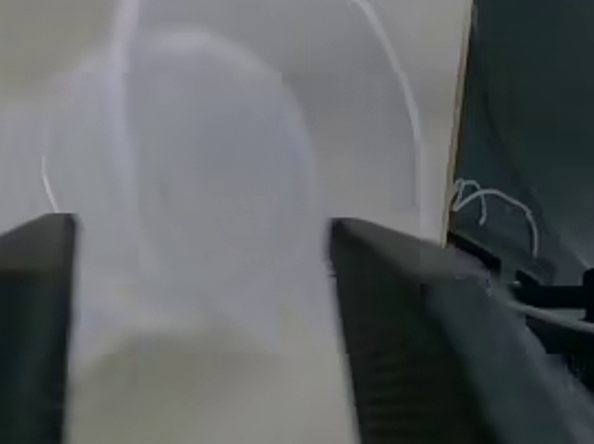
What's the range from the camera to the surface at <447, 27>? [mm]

I'd estimate 370mm.

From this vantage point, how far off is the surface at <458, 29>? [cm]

It's 37.6cm away.

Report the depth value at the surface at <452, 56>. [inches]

14.5in.

